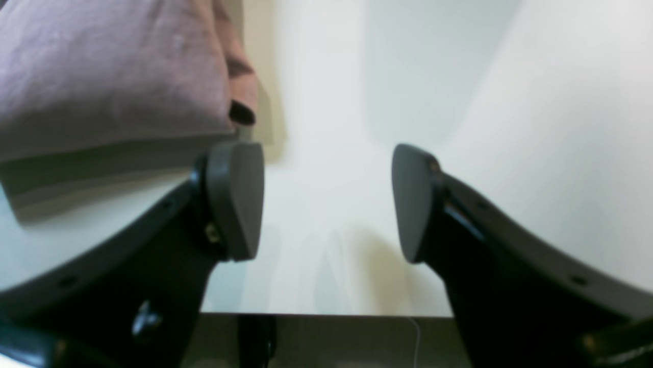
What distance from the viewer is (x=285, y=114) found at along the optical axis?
0.175m

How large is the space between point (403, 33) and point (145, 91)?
15.2cm

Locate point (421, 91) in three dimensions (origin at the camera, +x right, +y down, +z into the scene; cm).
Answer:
(5.9, -5.9, 17.6)

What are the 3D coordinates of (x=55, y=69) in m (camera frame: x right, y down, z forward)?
(-0.128, -0.054, 0.129)

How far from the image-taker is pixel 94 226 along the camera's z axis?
0.173 metres

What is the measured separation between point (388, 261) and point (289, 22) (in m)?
0.163

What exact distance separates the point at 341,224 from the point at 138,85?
0.130 m

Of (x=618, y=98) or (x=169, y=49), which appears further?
(x=618, y=98)

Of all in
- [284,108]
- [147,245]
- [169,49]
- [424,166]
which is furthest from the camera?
[284,108]

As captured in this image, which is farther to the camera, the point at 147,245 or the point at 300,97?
the point at 300,97

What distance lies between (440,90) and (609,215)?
5.29 inches

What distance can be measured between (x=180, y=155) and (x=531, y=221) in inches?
8.87

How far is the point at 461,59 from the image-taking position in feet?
0.581

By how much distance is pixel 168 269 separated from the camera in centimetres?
6.8

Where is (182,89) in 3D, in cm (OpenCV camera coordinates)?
(-7.4, -4.8, 14.1)

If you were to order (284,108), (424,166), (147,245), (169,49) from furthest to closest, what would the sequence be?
(284,108) → (169,49) → (424,166) → (147,245)

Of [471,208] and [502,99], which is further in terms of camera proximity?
[502,99]

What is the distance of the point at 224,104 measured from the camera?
0.498ft

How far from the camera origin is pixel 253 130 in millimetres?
176

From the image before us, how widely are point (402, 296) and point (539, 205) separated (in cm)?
10.4

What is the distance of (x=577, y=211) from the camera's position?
0.576 feet

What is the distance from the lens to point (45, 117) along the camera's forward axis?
0.446ft

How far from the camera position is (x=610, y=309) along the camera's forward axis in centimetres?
4.2
